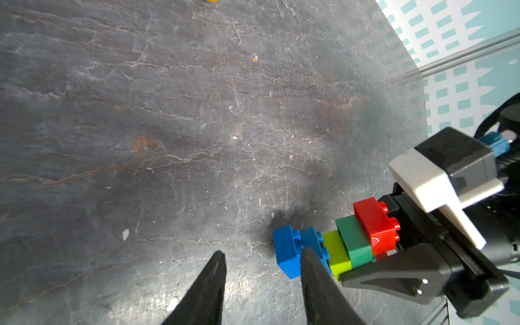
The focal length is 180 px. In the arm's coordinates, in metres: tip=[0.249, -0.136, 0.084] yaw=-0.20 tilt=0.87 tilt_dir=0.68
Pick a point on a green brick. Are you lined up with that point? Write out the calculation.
Green brick: at (354, 238)
Where the gripper would land, going straight down: (208, 235)
Error right in the image ≈ 0.107 m
Error up in the image ≈ -0.006 m
Image right, in the arm's axes = (cos(yaw), sin(yaw)) = (cos(-0.20), sin(-0.20)) = (0.980, -0.199)
Image up, in the arm's axes = (-sin(yaw), cos(yaw)) = (0.199, 0.980)
Move = error right × image right + error up × image up = 0.107 × (0.980, -0.199) + (-0.006) × (0.199, 0.980) = (0.104, -0.027) m
Target = tip + move = (0.249, -0.136) + (0.104, -0.027) = (0.353, -0.163) m
Length of the move = √(0.104² + (-0.027)²) = 0.107 m
Lined up (within 0.02 m)? 0.107 ≥ 0.02, so no
